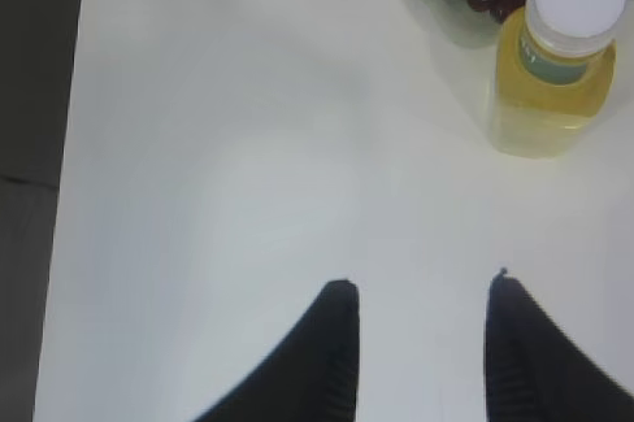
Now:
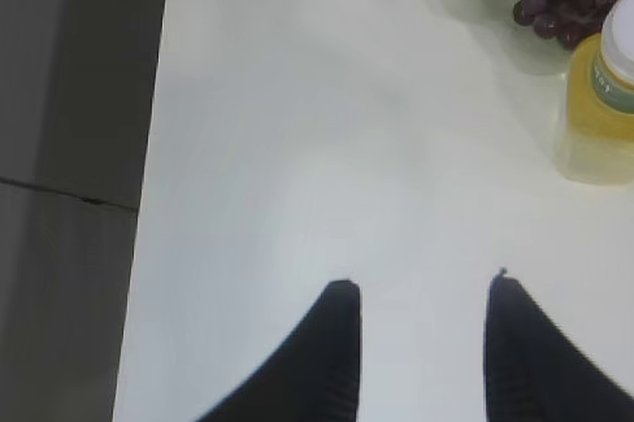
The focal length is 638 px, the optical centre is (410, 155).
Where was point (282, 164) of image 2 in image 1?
[212, 138]
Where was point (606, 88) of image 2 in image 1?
[532, 59]
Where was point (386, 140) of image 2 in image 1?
[320, 114]
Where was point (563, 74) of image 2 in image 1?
[493, 46]
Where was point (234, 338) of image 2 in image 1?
[163, 317]
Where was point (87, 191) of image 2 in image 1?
[9, 170]
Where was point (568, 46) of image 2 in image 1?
[500, 18]
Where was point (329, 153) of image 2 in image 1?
[261, 127]
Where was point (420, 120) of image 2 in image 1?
[354, 93]
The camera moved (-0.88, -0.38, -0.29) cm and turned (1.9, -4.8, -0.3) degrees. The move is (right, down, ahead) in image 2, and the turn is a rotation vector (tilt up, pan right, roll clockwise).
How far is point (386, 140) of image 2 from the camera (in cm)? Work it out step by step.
Match in image 1: (320, 114)
Lens distortion: small
Without the rotation = (320, 114) rotated by (-1.9, 4.8, 0.3) degrees = (374, 135)
Parallax in x = 374 − 386 = -12 px
Pixels from centre = 374 − 410 = -36 px
Depth = (focal length × move right − pixels from centre × move ahead) ÷ parallax = (638 × (-0.88) − (-36) × (-0.29)) ÷ (-12) = (-561.44 − 10.44) ÷ (-12) = -571.88 ÷ (-12) = 47.7 cm
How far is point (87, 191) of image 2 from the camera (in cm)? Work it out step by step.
Match in image 1: (9, 170)
Lens distortion: small
Without the rotation = (9, 170) rotated by (-1.9, 4.8, 0.3) degrees = (79, 188)
Parallax in x = 79 − 87 = -8 px, too small to triangulate
Estimated depth ≈ 92.2 cm
